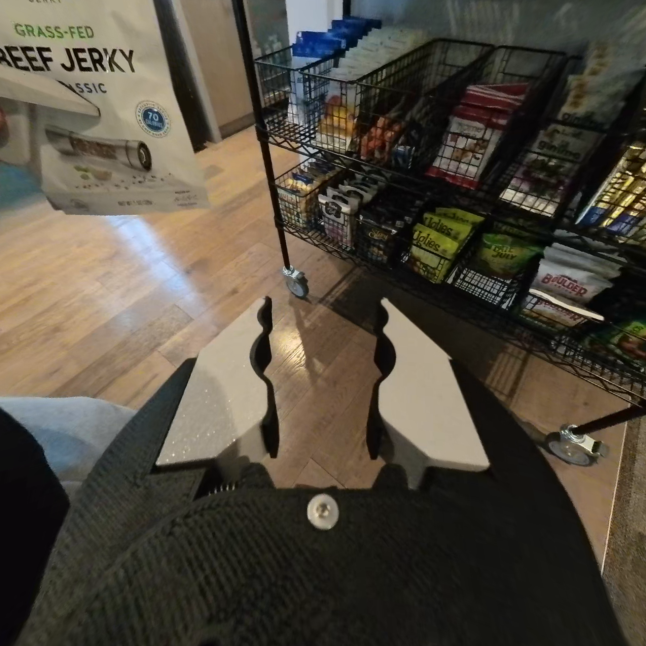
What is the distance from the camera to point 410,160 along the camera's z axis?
604mm

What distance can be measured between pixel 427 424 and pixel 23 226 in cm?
270.6

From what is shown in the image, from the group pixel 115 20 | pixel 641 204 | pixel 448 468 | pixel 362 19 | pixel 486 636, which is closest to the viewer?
pixel 486 636

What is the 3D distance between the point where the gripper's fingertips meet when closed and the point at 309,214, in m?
0.88

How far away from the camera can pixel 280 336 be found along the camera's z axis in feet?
4.09

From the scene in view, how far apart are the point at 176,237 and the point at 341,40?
1382mm

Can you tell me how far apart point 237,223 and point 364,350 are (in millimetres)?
1191

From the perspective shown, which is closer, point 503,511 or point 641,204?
point 503,511

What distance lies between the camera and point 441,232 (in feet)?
2.50

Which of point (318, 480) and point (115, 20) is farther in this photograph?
point (318, 480)

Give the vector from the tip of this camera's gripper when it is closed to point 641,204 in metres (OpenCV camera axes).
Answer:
(0.513, -0.177, 0.284)

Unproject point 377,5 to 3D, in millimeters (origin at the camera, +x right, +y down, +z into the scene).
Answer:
(162, -940, 803)

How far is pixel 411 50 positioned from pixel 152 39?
0.75m

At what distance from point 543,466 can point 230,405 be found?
0.252ft

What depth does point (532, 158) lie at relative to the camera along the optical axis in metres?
0.55

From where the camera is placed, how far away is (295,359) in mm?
1180

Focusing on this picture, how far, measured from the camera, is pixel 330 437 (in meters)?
0.99

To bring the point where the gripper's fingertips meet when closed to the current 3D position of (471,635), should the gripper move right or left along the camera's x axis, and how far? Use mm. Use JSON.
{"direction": "right", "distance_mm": 20}

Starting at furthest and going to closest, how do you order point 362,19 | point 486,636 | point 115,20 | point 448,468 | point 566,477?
point 566,477, point 362,19, point 115,20, point 448,468, point 486,636

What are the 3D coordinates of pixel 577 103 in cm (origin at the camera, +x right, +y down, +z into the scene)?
(53.0, -45.7, 56.4)

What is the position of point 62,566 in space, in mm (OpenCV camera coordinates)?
(-44, 41, 46)

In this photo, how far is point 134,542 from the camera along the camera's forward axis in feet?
0.16

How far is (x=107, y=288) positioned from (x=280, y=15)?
2.69m

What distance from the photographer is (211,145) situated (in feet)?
7.87

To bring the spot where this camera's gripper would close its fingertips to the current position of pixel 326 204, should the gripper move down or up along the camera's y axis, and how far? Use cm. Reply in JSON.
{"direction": "up", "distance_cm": 35.0}

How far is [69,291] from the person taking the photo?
1441 millimetres

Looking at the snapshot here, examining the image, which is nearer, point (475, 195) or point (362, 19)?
point (475, 195)
